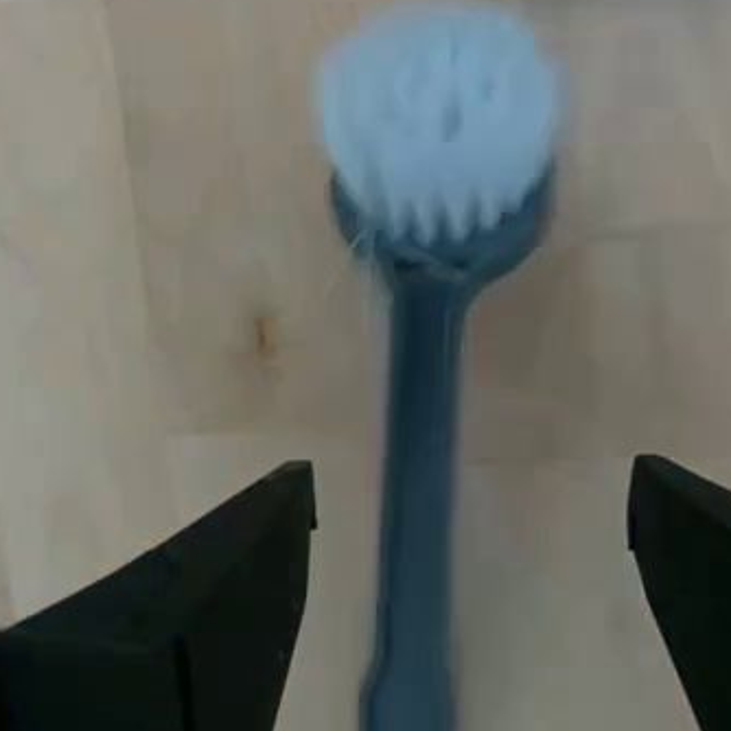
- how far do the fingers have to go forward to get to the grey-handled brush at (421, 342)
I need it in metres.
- 0.04 m
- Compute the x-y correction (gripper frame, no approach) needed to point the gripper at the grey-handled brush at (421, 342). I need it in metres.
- 0.01 m to the left, 0.01 m up
